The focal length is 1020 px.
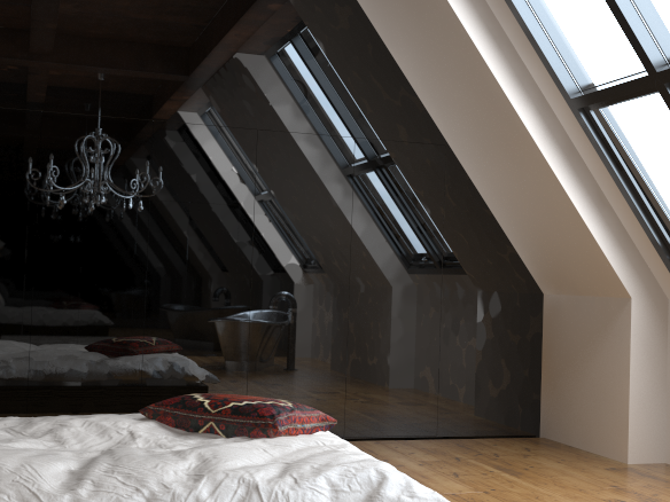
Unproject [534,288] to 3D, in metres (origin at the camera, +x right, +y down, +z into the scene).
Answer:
(1.41, 0.26, 7.14)

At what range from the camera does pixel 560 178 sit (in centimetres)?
598

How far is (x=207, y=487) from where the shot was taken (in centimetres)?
330

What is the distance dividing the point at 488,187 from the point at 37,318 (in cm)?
302

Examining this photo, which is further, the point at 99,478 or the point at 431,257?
the point at 431,257

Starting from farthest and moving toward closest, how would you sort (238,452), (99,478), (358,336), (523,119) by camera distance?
(358,336)
(523,119)
(238,452)
(99,478)

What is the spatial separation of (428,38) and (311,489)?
3.65 metres

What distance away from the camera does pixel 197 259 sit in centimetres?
645

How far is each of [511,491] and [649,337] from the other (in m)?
1.57

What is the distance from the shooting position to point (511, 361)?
23.2 ft

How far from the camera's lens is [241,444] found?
12.8ft

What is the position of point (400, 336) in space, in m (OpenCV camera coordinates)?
(0.45, 0.57, 6.84)

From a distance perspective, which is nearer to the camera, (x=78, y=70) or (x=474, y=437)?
(x=78, y=70)

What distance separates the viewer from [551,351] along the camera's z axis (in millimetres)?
7026

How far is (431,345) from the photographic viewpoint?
272 inches

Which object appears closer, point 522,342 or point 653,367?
point 653,367

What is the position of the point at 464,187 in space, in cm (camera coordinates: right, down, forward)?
(89, -44, 700)

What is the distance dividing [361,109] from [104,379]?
240cm

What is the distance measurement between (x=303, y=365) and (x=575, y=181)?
210 cm

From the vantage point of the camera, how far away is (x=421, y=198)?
22.6ft

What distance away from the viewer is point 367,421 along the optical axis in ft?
22.2

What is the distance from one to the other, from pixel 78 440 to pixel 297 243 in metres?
2.83

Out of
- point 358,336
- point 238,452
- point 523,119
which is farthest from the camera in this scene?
point 358,336
